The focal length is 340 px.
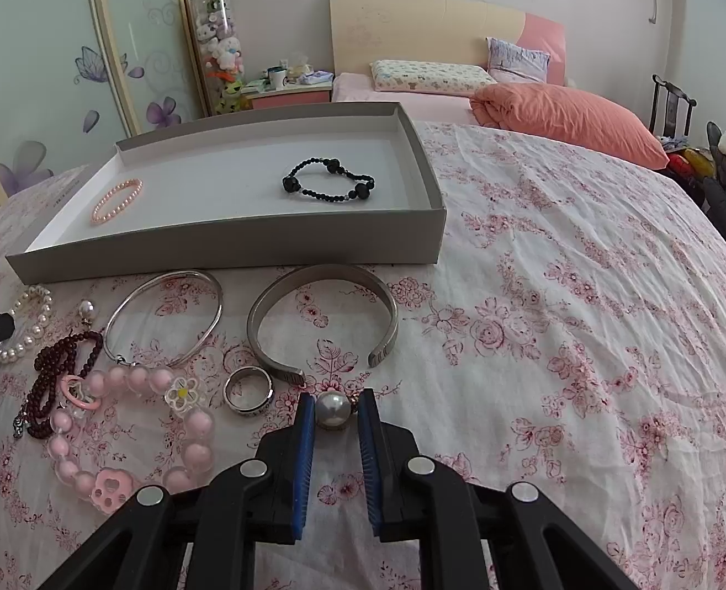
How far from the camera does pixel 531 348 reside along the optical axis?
5.76 inches

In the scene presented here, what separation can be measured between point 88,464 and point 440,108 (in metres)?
1.57

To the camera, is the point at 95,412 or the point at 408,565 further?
the point at 95,412

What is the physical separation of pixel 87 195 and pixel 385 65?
1778mm

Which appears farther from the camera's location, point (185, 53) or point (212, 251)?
point (185, 53)

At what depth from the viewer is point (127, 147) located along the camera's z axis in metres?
0.30

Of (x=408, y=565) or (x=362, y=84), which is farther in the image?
(x=362, y=84)

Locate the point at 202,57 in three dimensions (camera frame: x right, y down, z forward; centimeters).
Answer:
(-92.8, -147.5, 153.3)

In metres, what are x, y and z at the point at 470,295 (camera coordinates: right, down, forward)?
(0.055, 0.000, 0.169)

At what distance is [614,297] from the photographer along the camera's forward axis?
0.17m

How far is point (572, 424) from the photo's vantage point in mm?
119

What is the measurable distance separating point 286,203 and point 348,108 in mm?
150

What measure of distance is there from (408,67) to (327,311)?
6.199ft

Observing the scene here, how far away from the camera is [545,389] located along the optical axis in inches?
5.17

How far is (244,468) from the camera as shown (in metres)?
0.07

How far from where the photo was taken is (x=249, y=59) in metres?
1.70

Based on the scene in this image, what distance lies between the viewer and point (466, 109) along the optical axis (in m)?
1.31
